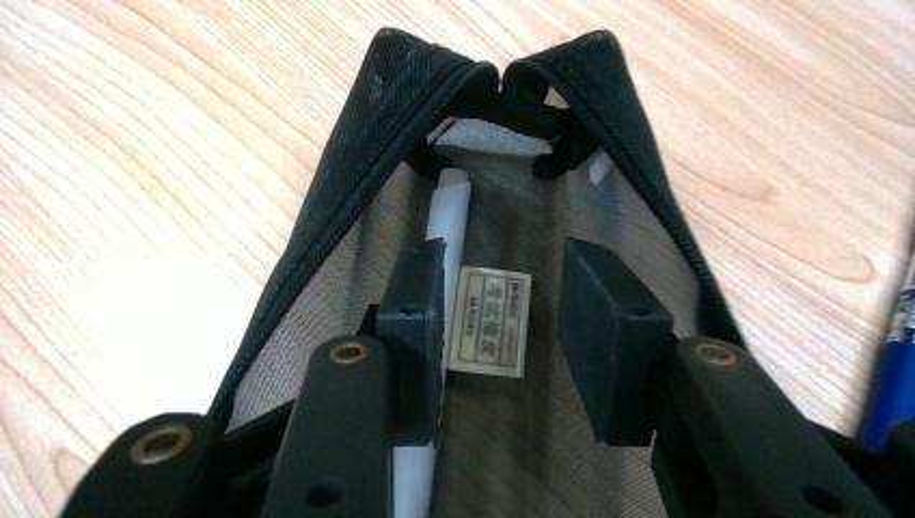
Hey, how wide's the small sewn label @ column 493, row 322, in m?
around 0.023m
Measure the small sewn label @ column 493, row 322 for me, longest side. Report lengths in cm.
around 3.3cm
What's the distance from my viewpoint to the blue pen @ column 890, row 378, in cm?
around 14.4cm
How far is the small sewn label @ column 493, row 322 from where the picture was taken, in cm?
around 14.8cm
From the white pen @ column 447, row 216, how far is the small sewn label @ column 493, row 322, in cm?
around 3.7cm
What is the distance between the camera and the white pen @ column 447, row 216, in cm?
around 15.4cm
